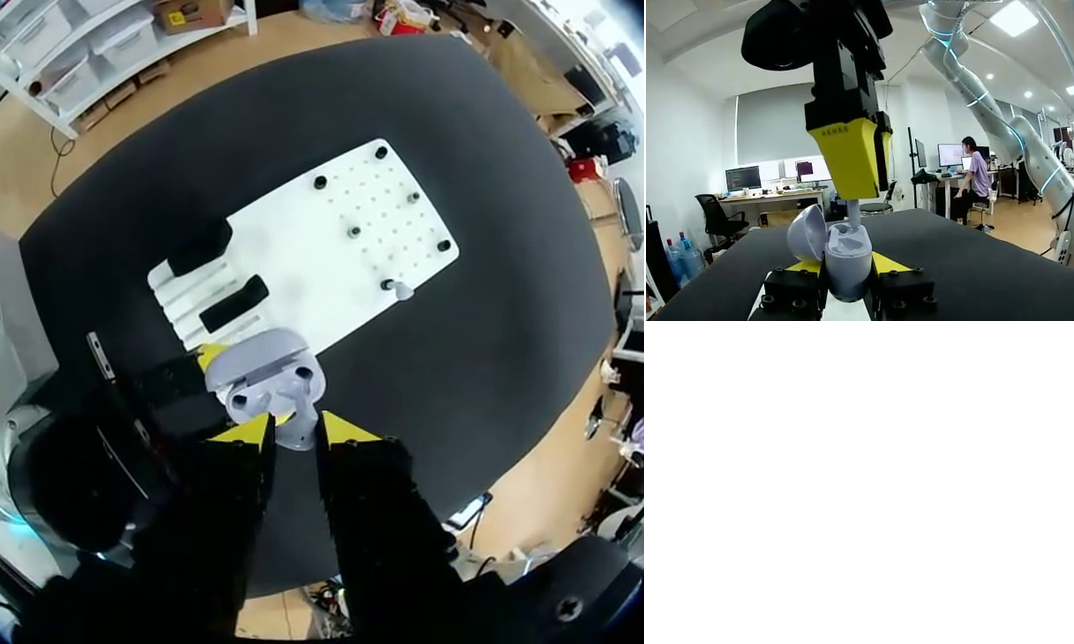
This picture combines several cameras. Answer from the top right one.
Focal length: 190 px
- 3D distance between pixel (982, 147) and the lilac earbud case @ (848, 279): 12 ft.
- pixel (745, 229) z-depth: 7 ft.
- camera depth of pixel (742, 192): 7 ft.
- pixel (891, 75) depth: 10 ft.
- viewer distance to pixel (766, 98): 9 ft.
- pixel (982, 147) depth estimate: 10 ft.
